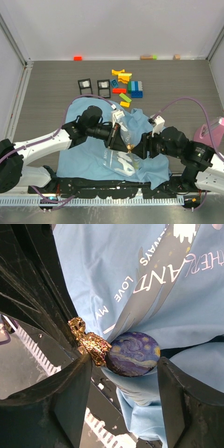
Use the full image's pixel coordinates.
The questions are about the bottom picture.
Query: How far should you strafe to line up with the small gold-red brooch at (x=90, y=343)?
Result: 24 mm left.
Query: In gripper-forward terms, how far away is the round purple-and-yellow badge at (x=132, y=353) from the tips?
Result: Approx. 5 mm.
